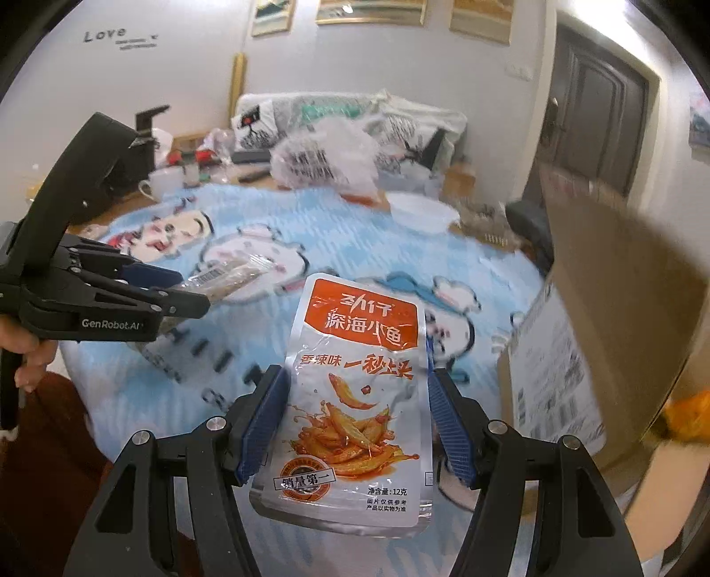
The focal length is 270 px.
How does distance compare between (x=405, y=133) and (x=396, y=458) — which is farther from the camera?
(x=405, y=133)

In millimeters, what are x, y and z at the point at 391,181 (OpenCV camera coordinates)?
(186, -607, 1264)

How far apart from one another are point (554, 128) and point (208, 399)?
7.276ft

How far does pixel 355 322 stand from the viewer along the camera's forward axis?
13.9 centimetres

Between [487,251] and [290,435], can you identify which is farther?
[487,251]

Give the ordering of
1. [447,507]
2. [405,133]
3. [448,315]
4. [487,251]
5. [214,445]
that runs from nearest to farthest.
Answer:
1. [214,445]
2. [447,507]
3. [448,315]
4. [487,251]
5. [405,133]

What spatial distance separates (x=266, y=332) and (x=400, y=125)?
1589mm

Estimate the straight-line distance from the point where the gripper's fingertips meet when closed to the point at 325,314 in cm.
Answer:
3.6

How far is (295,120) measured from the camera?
1.56 metres

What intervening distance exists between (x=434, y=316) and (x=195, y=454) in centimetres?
25.3

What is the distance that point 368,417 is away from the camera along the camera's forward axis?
108 mm

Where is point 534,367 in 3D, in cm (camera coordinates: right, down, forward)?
(12.3, 4.4, 15.3)

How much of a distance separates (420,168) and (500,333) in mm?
1377

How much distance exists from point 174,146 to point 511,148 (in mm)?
2255

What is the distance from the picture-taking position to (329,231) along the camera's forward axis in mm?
404

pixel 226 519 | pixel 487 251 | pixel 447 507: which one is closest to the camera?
pixel 226 519

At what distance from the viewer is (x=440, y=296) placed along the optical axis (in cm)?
30.6

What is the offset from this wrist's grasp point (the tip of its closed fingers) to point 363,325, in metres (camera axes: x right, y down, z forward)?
(0.003, -0.025, 0.009)

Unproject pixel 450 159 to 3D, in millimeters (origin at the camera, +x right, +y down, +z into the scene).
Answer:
(562, -840, 1374)

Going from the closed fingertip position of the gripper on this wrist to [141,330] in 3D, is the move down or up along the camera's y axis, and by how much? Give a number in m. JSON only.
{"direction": "up", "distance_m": 0.022}

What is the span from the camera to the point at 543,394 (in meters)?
0.13

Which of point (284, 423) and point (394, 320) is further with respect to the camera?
point (394, 320)

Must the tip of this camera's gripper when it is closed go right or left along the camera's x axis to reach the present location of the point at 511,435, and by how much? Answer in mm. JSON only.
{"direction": "right", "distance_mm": 48}

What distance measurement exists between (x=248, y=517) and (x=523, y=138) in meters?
1.95

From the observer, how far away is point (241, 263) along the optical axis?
21.9 cm

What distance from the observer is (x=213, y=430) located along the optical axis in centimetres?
6.9

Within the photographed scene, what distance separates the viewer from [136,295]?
11.0 cm
